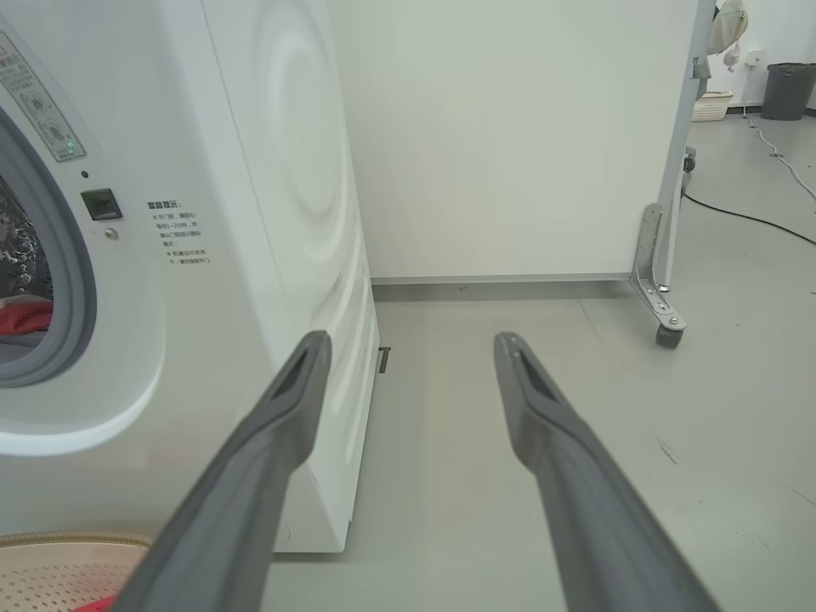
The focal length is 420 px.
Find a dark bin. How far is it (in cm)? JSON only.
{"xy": [791, 88], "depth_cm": 215.7}
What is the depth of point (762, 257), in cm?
101.7
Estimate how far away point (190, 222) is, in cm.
26.3
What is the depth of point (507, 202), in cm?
82.1
